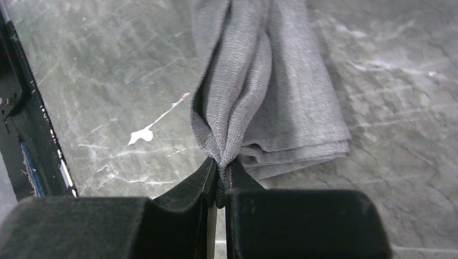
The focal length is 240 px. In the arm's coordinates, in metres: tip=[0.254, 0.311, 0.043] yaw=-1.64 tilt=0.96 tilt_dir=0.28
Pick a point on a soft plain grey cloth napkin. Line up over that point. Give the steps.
Soft plain grey cloth napkin: pixel (268, 118)
Going straight down, the gripper lands at: (244, 153)
Offset right in the image ≈ 0.023 m
Offset up in the image ≈ 0.025 m
Image right, in the arm's axes = (cos(yaw), sin(yaw)) = (cos(-1.64), sin(-1.64)) = (-0.069, -0.998)
Image up, in the arm's axes = (-sin(yaw), cos(yaw)) = (0.998, -0.069)
Move = offset right × image right + offset up × image up = 0.023 × (-0.069, -0.998) + 0.025 × (0.998, -0.069) = (0.023, -0.025) m
New position = tip + move = (0.254, 0.311) + (0.023, -0.025) = (0.277, 0.286) m
Distance to move = √(0.023² + (-0.025)²) = 0.034 m
Lined up already (within 0.02 m)? 0.034 ≥ 0.02, so no
